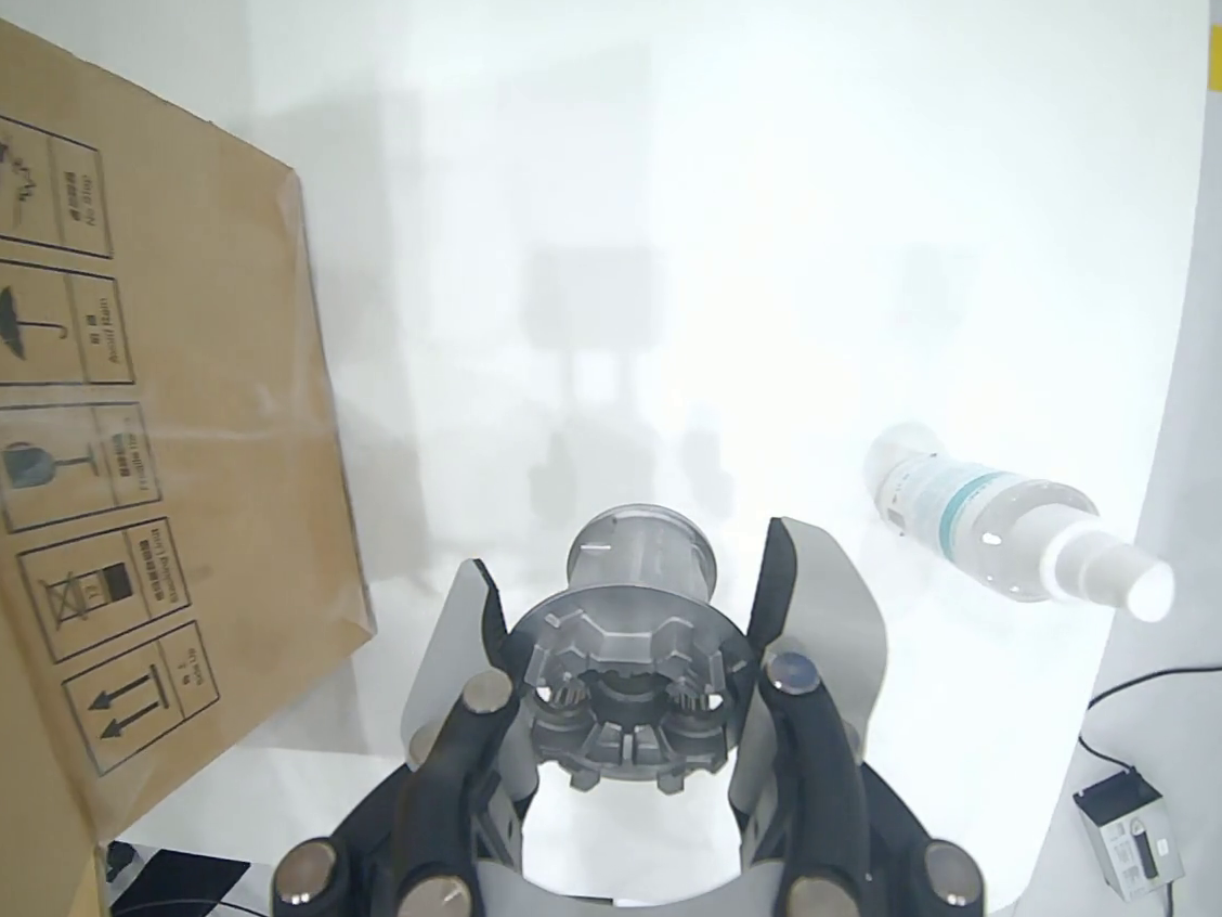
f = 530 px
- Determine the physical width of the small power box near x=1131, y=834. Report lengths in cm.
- ~14.1cm
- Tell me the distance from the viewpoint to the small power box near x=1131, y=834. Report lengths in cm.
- ~86.5cm
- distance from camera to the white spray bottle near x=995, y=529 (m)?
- ~0.168m
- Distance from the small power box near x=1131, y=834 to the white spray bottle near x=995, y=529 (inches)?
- ~45.4in
